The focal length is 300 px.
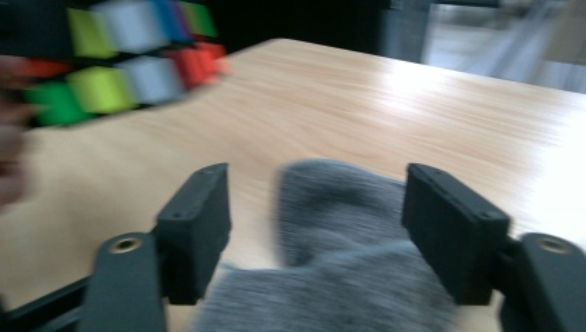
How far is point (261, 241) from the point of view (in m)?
0.22

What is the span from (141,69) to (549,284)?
12.2 centimetres

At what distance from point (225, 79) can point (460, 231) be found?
0.46 m

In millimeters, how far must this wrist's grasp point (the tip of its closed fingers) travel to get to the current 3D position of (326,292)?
68

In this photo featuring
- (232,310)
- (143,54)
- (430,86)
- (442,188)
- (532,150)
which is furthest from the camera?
(430,86)

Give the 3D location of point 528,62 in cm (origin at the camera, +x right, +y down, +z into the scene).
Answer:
(114.3, -49.7, 144.1)

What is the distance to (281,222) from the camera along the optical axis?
203 mm

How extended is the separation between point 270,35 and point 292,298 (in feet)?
4.55

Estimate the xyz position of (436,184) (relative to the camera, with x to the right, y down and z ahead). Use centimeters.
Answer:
(4.0, 0.5, 8.3)

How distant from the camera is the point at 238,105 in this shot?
39.9 cm

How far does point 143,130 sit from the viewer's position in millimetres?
368

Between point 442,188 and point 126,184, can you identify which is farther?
point 126,184

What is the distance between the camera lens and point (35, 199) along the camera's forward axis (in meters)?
0.28

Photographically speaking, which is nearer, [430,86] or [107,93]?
[107,93]

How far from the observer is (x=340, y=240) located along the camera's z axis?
0.18 m

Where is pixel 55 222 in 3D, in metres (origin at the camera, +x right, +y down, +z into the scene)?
(-0.202, 0.048, 0.254)

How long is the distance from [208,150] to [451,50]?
2.38 meters

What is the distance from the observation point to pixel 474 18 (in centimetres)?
281.5

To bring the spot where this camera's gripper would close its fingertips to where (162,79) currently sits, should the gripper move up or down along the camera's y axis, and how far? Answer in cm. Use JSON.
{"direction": "up", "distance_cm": 3.7}

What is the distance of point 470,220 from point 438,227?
0.01 m

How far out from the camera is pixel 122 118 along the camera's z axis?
15.79 inches

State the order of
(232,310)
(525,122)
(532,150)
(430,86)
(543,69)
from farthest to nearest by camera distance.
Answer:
(543,69)
(430,86)
(525,122)
(532,150)
(232,310)

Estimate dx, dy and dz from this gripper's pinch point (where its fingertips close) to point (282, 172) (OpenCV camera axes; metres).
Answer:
(-0.015, -0.002, 0.093)

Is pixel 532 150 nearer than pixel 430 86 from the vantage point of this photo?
Yes

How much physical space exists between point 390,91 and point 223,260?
304mm

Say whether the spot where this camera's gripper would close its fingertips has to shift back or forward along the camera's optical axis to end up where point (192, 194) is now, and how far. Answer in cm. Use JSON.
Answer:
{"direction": "back", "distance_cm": 3.0}

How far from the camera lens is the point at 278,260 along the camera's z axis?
0.676 feet
